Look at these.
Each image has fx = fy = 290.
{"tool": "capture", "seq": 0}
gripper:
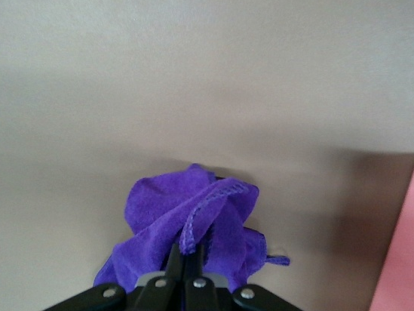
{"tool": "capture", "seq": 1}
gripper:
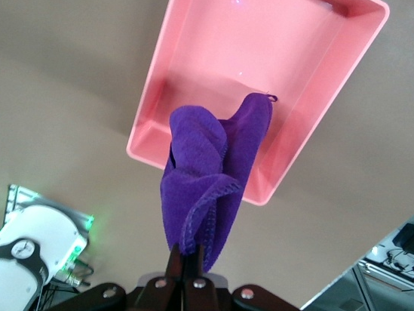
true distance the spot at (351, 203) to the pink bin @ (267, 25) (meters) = 0.383
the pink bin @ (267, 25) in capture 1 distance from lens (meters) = 0.436
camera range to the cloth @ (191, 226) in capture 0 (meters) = 0.153
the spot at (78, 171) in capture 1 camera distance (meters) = 0.609
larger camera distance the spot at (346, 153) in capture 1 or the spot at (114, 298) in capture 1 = spot at (346, 153) in capture 1
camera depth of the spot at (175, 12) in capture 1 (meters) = 0.370
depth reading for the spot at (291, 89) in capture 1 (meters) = 0.481
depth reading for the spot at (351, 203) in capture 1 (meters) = 0.583
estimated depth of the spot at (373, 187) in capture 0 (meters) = 0.265
